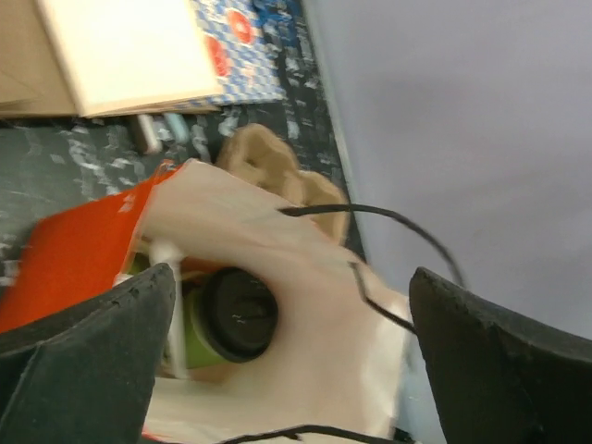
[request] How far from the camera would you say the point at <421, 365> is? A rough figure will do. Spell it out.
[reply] eighty-one centimetres
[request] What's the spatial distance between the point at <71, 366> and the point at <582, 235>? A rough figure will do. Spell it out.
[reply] sixty-seven centimetres
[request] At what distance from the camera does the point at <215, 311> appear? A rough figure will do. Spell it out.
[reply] thirty-three centimetres
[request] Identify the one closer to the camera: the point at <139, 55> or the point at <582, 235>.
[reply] the point at <139, 55>
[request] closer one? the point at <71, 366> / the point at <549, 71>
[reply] the point at <71, 366>
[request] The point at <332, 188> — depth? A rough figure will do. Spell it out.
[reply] fifty-nine centimetres
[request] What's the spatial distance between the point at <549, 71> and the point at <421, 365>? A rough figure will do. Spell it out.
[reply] fifty-seven centimetres
